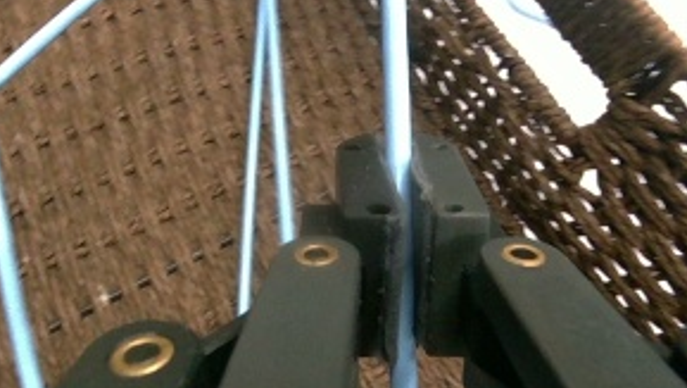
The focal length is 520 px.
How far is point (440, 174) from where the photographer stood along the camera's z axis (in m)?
0.098

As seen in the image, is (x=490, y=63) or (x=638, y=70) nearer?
(x=638, y=70)

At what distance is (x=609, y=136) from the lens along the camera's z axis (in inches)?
7.37

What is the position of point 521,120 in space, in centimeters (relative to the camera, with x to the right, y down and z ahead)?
(7.5, -3.1, 21.7)

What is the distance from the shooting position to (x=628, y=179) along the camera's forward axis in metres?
0.186

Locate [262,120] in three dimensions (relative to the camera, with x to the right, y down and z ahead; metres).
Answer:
(-0.037, -0.034, 0.243)

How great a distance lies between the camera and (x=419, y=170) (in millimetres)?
100

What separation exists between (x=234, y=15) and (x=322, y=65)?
0.051 m

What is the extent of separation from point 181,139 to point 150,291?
0.227 ft

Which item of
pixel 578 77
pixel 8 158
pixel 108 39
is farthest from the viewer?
pixel 578 77

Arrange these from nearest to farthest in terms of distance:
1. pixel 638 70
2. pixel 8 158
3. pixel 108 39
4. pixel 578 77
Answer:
pixel 638 70, pixel 8 158, pixel 108 39, pixel 578 77

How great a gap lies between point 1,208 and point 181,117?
0.258ft

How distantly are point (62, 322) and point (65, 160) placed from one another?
6.7 centimetres

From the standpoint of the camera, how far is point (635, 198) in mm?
186

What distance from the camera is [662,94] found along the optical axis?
168mm

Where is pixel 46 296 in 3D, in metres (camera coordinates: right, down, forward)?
(-0.109, 0.038, 0.189)

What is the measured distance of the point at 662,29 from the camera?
0.537ft

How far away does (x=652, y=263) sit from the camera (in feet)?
0.610

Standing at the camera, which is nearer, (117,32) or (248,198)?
(248,198)

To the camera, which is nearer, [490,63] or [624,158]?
[624,158]

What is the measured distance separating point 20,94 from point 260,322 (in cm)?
21.0

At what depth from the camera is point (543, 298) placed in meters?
0.068

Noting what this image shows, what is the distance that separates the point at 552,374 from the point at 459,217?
32 millimetres
